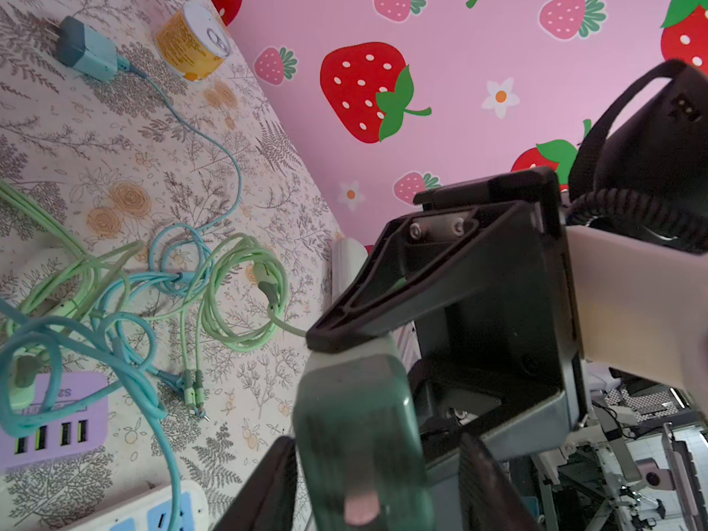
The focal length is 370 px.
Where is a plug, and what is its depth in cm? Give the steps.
Pixel: (85, 51)
Opposite edges: (79, 70), (101, 33)
Size in pixels = sqrt((101 - 79)**2 + (70 - 33)**2) = 43 px
Physical size ~ 4.5 cm
Depth = focal length * physical size / size in pixels = 370 * 4.5 / 43 = 38.7 cm
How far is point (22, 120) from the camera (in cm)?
32.0
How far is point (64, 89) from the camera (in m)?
0.365
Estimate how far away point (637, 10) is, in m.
0.575
